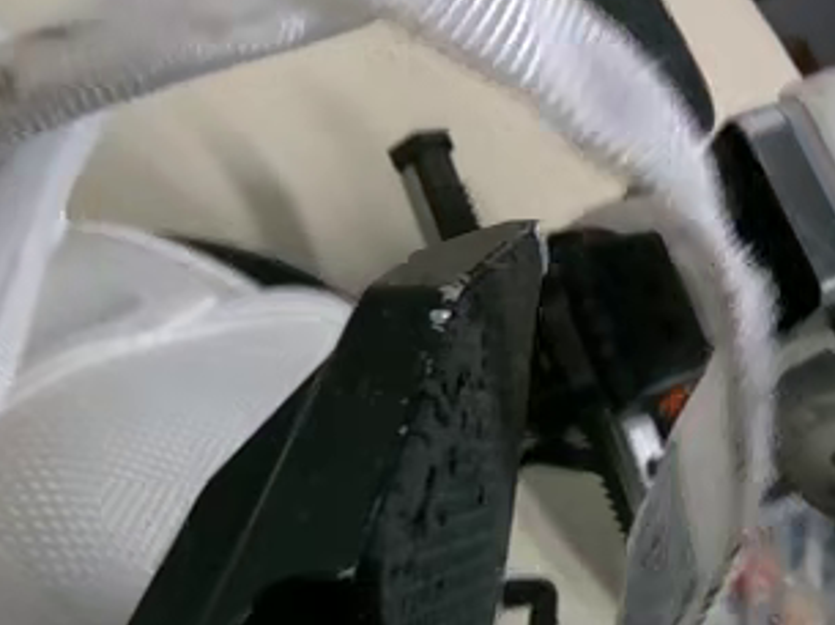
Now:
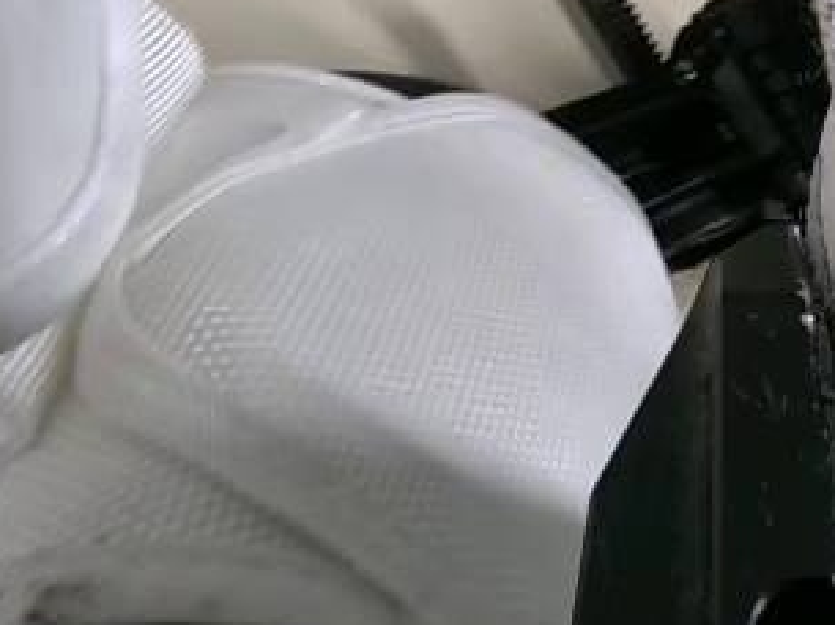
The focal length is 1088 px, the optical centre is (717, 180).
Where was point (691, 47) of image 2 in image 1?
hidden
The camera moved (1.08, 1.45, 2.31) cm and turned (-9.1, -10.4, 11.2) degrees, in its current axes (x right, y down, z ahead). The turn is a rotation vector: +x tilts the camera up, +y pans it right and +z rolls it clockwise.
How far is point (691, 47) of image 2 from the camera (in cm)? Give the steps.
Same point in image 1: hidden, so can't triangulate
Depth ≈ 21.6 cm
